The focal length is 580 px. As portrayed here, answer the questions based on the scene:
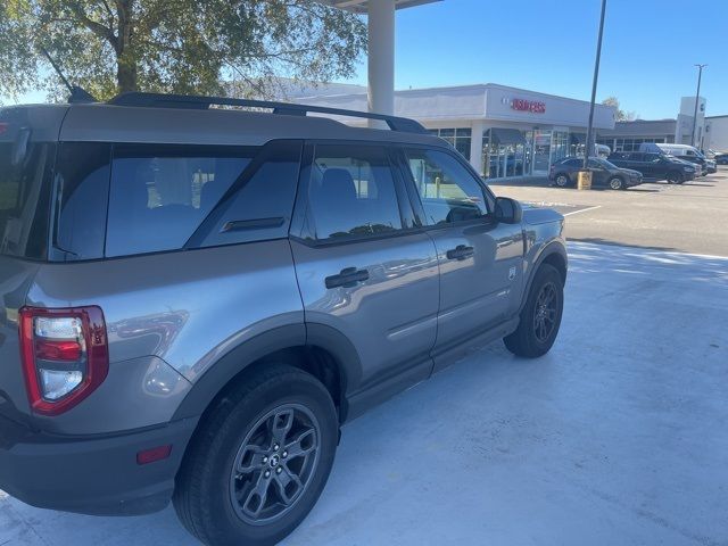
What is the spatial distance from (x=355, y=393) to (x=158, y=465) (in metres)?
1.14

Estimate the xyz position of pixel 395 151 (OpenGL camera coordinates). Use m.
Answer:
(0.19, 0.72, -3.43)

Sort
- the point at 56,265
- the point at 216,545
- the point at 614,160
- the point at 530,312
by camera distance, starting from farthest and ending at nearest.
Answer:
1. the point at 614,160
2. the point at 530,312
3. the point at 216,545
4. the point at 56,265

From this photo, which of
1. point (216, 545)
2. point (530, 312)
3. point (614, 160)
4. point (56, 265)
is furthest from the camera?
point (614, 160)

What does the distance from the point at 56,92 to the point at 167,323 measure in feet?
30.4

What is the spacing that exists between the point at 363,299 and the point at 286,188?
0.67 meters

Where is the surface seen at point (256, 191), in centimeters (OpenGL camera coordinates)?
(-48, 36, -257)

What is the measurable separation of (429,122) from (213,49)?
2314 centimetres

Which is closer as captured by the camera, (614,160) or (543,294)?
(543,294)

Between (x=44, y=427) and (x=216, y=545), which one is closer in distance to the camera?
(x=44, y=427)

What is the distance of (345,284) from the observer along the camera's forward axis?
2781mm

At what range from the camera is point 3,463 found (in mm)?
2037

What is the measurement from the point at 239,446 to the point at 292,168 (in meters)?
1.27

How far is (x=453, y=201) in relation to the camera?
157 inches

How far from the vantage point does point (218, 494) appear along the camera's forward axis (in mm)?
2363

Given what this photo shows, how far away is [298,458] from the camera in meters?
2.77

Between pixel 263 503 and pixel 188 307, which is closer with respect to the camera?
pixel 188 307

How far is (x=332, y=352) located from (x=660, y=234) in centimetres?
1198

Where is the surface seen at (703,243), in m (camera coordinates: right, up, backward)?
(6.73, 0.57, -11.45)

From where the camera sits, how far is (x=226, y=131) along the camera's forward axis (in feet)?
8.17

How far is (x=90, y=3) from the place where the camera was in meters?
7.39

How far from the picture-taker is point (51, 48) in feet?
25.1

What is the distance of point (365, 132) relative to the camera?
10.6ft
